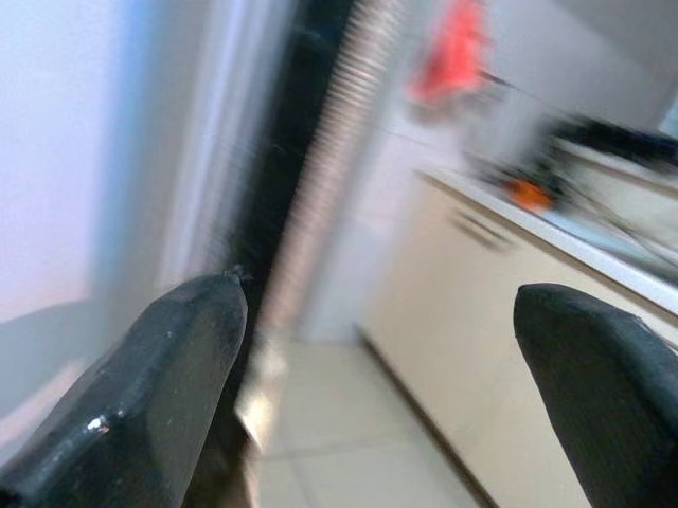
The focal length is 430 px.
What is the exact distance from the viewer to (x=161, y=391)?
61 millimetres

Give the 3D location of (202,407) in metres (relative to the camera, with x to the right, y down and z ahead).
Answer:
(-0.025, 0.028, 0.077)

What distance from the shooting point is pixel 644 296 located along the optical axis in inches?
33.95

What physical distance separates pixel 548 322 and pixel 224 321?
67 millimetres

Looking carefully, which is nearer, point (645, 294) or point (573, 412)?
point (573, 412)

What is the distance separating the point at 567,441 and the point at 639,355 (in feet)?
0.09

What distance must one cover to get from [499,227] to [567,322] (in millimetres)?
958

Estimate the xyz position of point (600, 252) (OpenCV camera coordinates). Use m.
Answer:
(0.554, -0.002, 0.907)

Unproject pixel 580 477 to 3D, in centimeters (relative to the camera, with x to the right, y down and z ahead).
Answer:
(4.5, 4.2, 8.0)

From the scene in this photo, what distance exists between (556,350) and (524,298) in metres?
0.02

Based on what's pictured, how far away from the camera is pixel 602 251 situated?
3.010ft

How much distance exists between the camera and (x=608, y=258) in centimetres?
89.8

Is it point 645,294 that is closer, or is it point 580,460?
point 580,460

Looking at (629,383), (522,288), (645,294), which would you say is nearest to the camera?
(629,383)

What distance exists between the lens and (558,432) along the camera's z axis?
8.7 centimetres

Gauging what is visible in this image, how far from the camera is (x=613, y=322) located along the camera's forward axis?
7.3 centimetres

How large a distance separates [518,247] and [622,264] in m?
0.21

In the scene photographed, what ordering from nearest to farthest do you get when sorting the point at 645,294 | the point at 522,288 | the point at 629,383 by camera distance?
the point at 629,383 < the point at 522,288 < the point at 645,294

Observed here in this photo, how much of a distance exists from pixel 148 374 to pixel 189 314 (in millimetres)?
14

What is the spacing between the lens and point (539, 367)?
0.09 m

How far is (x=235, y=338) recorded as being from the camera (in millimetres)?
96

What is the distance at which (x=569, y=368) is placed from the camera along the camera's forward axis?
0.263ft

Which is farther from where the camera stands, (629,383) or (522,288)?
(522,288)
